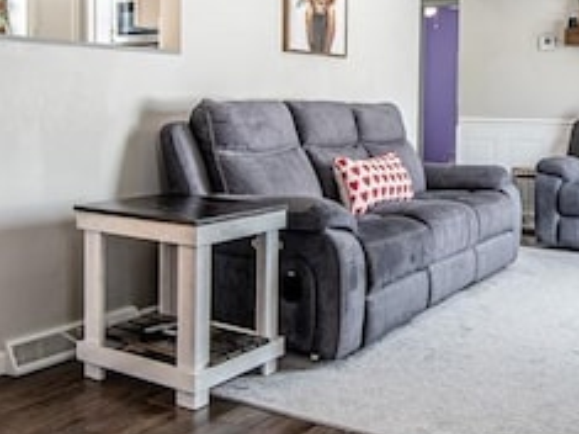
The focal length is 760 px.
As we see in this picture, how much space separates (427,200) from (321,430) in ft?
6.49

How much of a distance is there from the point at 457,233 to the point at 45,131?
1.98 metres

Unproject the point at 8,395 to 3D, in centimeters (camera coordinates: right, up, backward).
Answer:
(-97, -61, -293)

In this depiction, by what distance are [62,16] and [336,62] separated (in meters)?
2.57

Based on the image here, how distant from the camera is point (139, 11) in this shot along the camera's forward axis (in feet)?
13.4

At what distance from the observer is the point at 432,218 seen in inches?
147

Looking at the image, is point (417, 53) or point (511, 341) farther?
point (417, 53)

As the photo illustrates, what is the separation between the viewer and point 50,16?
631 centimetres

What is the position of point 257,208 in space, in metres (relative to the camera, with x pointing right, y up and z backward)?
(-0.11, 0.04, -2.94)

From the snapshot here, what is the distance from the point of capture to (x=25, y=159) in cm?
318

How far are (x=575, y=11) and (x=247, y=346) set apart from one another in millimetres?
4505

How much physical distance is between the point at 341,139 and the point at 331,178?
42 cm

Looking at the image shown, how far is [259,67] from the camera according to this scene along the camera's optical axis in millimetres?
4326

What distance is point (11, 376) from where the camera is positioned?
10.3 feet

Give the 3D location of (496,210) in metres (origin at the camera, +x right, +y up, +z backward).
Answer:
(1.21, 0.04, -4.36)

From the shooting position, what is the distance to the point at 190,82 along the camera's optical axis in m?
3.91

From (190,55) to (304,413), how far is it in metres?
1.99

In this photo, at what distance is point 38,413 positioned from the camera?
2.76 m

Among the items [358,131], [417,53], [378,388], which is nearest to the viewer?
[378,388]

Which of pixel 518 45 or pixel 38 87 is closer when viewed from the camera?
pixel 38 87

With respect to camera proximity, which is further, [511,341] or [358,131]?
[358,131]

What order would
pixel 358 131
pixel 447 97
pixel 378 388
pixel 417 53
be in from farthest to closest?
1. pixel 447 97
2. pixel 417 53
3. pixel 358 131
4. pixel 378 388

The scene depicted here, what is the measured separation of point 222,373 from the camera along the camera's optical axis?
9.23ft
